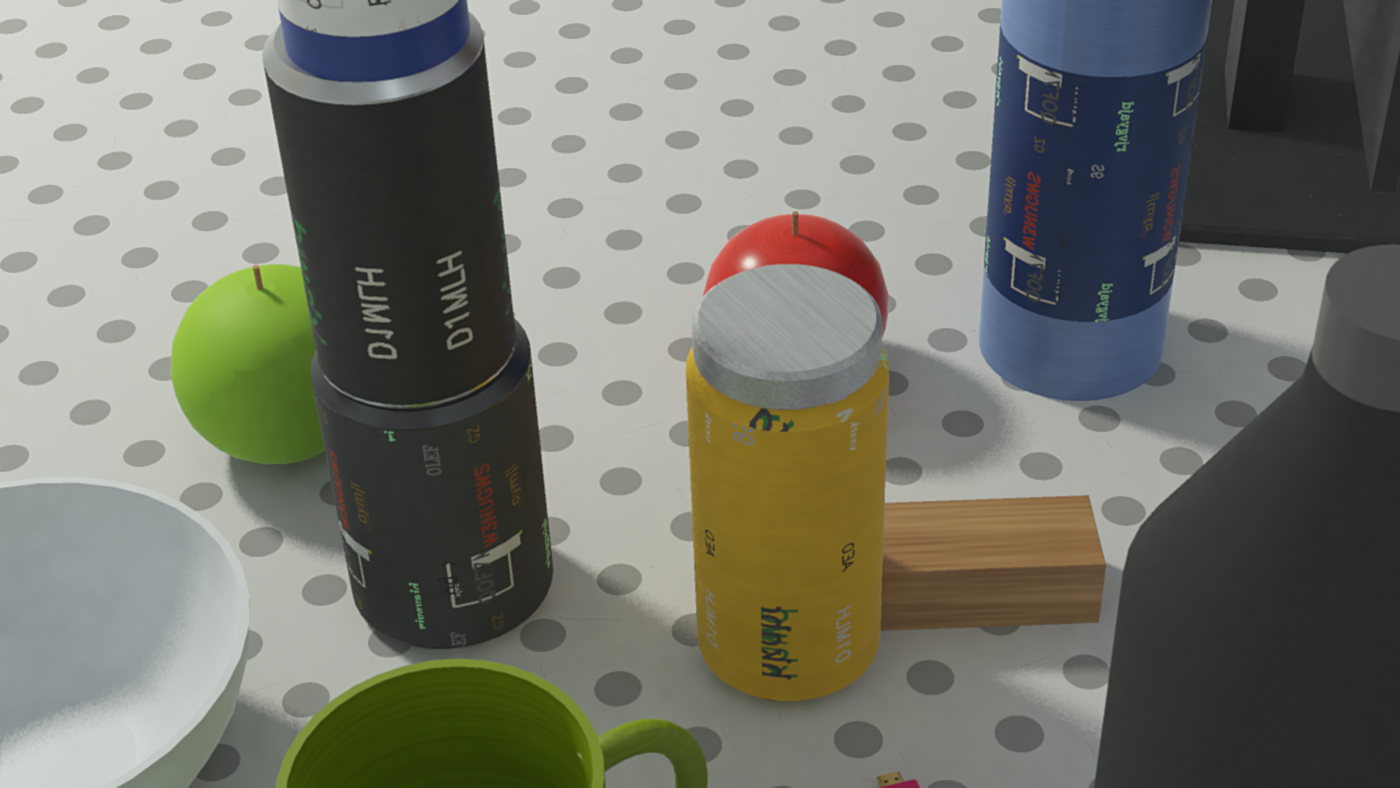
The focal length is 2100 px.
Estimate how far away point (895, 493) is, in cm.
80.7
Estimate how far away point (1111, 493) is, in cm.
80.3
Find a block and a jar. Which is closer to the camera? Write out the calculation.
Block: pixel (991, 563), depth ≈ 73.3 cm
Jar: pixel (787, 479), depth ≈ 65.4 cm
Compare the depths: 65.4 < 73.3
Closer: jar
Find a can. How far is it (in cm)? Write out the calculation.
Pixel: (442, 508)
Endpoints: (336, 508), (543, 473)
Size in pixels = sqrt((543 - 336)^2 + (508 - 473)^2) = 210 px
Actual size ≈ 7.2 cm
Depth = focal length * actual size / size in pixels = 2100 * 7.2 / 210 = 72.0 cm
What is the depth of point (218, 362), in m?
0.784
